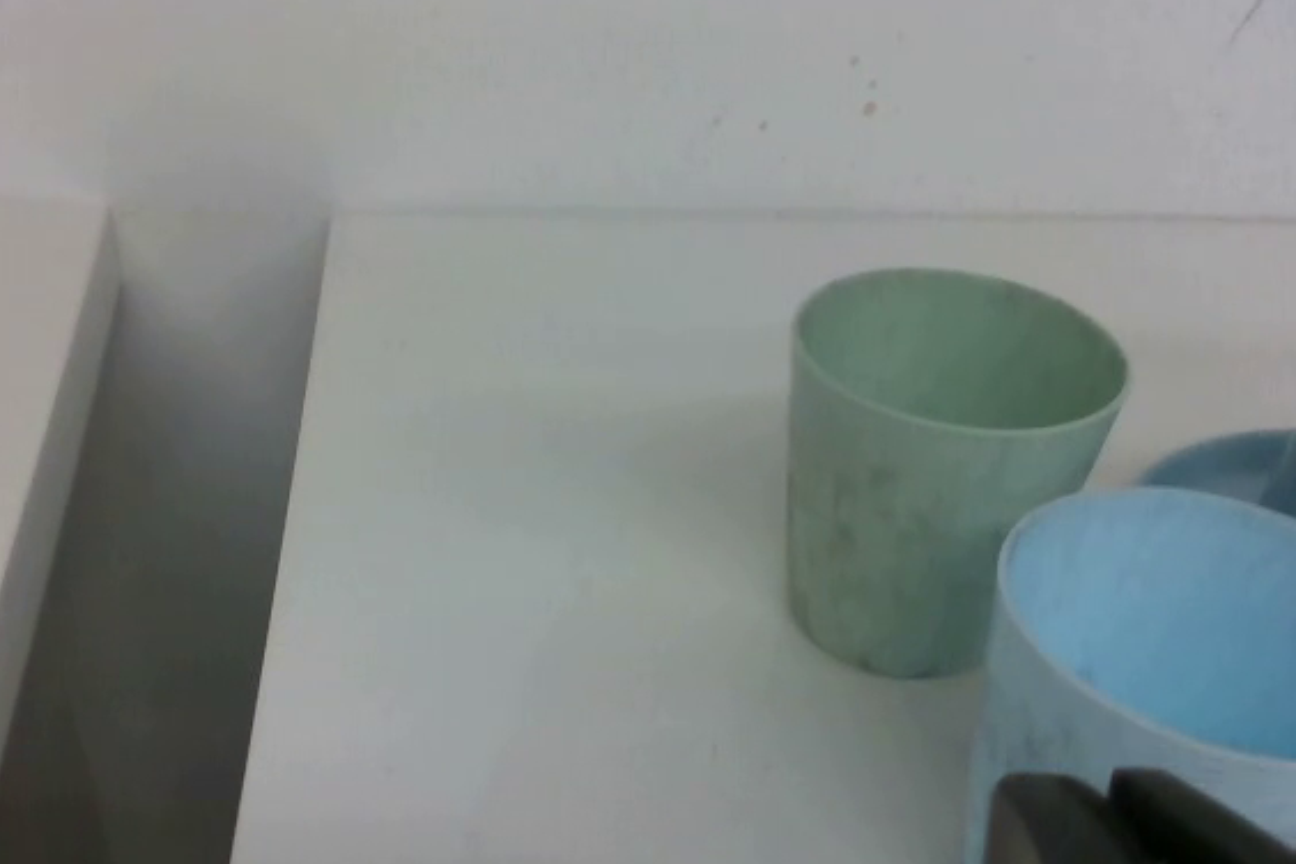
To bring the green cup located at (x=957, y=396) to the horizontal middle of the image, push it to the left.
Looking at the image, the light blue cup located at (x=1145, y=603) is positioned relative to the green cup located at (x=957, y=396) in this vertical direction: down.
